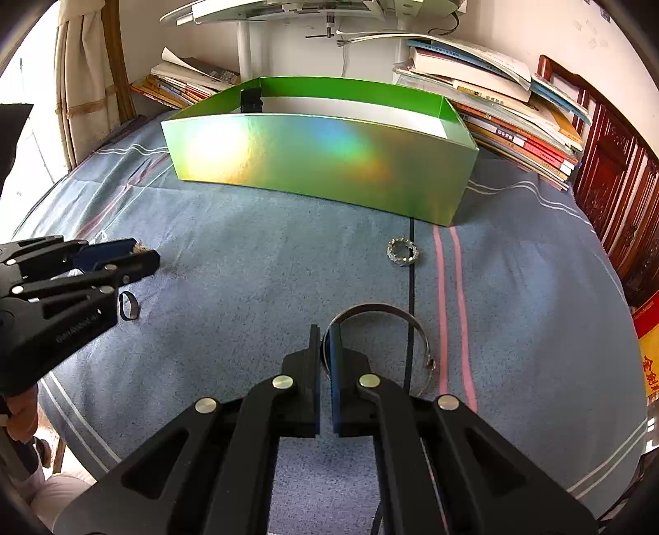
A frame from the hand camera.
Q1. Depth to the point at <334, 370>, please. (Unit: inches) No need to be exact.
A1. 3 inches

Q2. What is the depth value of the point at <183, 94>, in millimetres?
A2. 410 millimetres

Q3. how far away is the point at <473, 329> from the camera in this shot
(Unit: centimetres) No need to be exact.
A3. 13 centimetres

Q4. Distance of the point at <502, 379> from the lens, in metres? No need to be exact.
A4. 0.11 metres

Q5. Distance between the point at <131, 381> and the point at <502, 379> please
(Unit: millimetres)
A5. 216 millimetres

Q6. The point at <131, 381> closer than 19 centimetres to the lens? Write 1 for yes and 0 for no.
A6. 1

